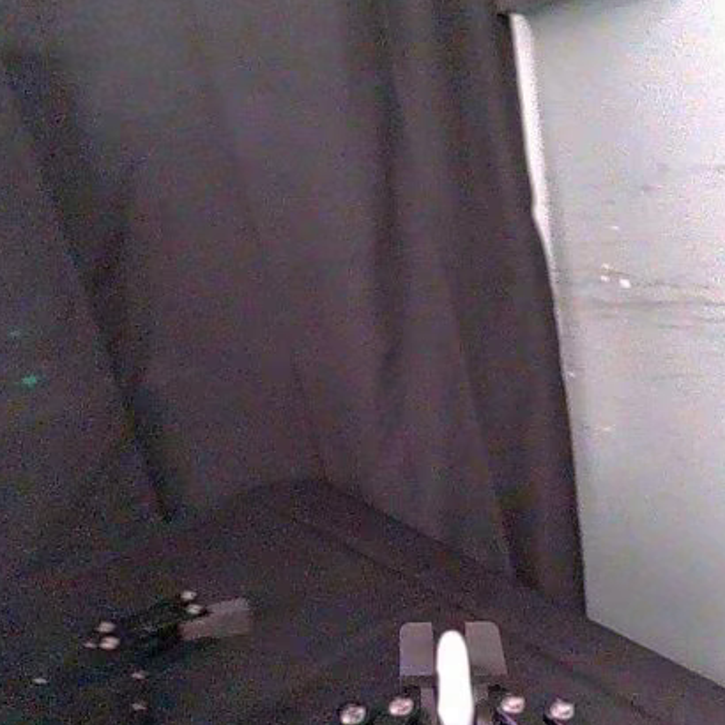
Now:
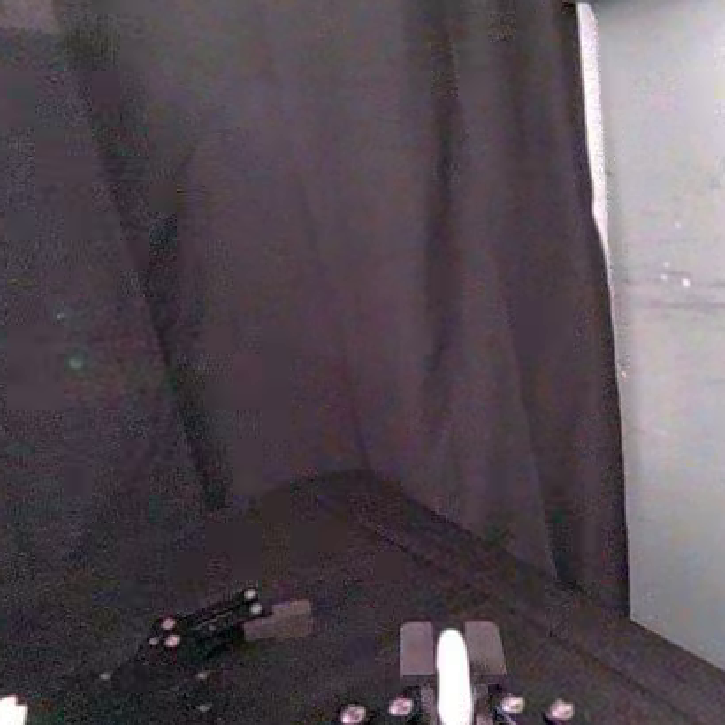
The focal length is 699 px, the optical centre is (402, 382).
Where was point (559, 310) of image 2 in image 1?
[505, 313]
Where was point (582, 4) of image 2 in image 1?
[517, 16]
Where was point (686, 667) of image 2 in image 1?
[622, 652]
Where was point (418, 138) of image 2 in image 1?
[361, 148]
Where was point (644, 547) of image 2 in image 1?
[597, 542]
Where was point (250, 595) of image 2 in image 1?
[187, 596]
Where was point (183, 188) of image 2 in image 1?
[127, 201]
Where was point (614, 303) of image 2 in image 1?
[559, 305]
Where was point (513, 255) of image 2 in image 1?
[459, 260]
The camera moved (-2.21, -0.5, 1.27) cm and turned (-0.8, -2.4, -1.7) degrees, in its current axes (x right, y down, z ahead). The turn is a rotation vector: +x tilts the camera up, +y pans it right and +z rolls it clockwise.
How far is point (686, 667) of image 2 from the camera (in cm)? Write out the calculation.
Match in image 1: (622, 652)
Lens distortion: small
With the camera's turn undone = (622, 652) rotated by (0.8, 2.4, 1.7) degrees = (645, 651)
Disparity in x = 645 − 686 = -41 px
Pixels from centre = 645 − 402 = 243 px
Depth = (focal length × move right − pixels from centre × move ahead) / disparity = (699 × (-2.21) − 243 × 1.27) / (-41) = (-1544.79 − 308.61) / (-41) = -1853.4 / (-41) = 45.2 cm
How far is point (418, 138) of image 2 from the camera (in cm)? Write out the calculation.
Match in image 1: (361, 148)
Lens distortion: small
With the camera's turn undone = (361, 148) rotated by (0.8, 2.4, 1.7) degrees = (397, 137)
Disparity in x = 397 − 418 = -21 px
Pixels from centre = 397 − 402 = -5 px
Depth = (focal length × move right − pixels from centre × move ahead) / disparity = (699 × (-2.21) − (-5) × 1.27) / (-21) = (-1544.79 − (-6.35)) / (-21) = -1538.44 / (-21) = 73.3 cm
